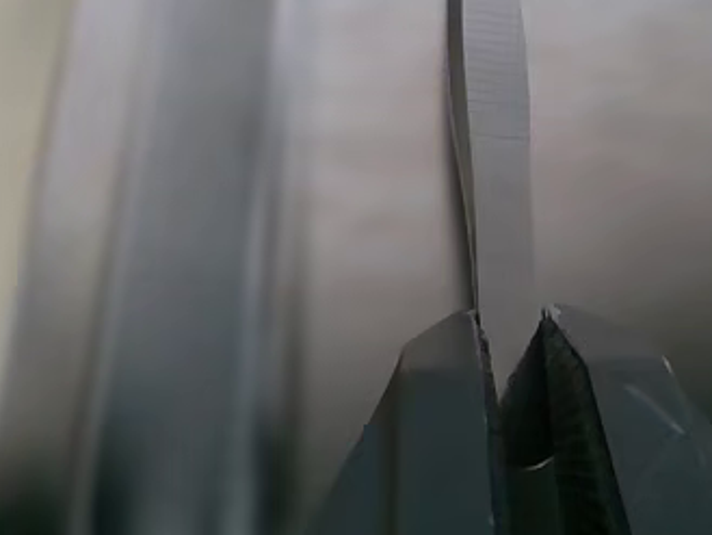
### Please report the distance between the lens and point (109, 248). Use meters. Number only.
0.11

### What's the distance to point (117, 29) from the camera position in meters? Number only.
0.13

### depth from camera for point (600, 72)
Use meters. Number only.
0.13

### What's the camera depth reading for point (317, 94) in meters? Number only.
0.13

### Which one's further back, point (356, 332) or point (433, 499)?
point (356, 332)

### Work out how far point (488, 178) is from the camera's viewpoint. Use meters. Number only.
0.12

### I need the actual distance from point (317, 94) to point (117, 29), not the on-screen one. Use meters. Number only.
0.03

